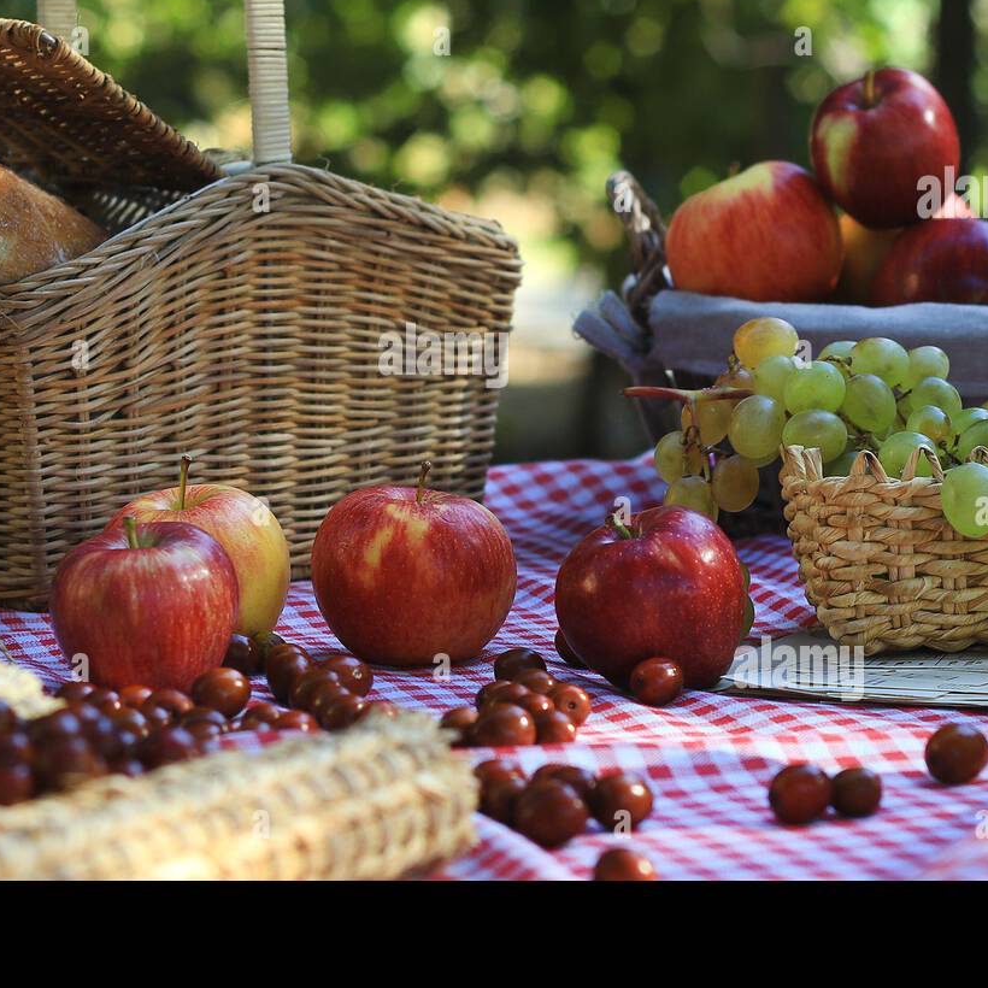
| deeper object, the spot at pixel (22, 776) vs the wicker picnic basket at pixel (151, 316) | the wicker picnic basket at pixel (151, 316) |
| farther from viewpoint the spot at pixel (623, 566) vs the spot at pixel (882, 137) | the spot at pixel (882, 137) |
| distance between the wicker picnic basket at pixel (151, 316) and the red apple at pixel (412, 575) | 0.180 metres |
